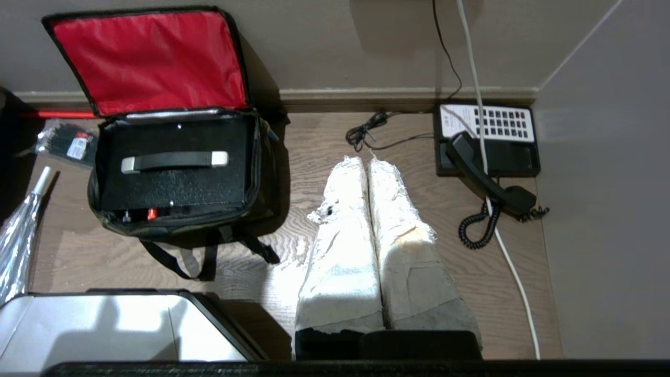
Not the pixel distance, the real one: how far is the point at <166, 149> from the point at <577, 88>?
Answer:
roughly 30.1 inches
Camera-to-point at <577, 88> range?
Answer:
I'd say 23.8 inches.
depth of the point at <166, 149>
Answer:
The depth is 25.0 inches.
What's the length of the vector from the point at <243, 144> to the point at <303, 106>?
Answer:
That's roughly 8.6 inches.
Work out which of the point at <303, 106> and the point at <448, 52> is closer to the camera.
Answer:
Pretty sure it's the point at <448, 52>.
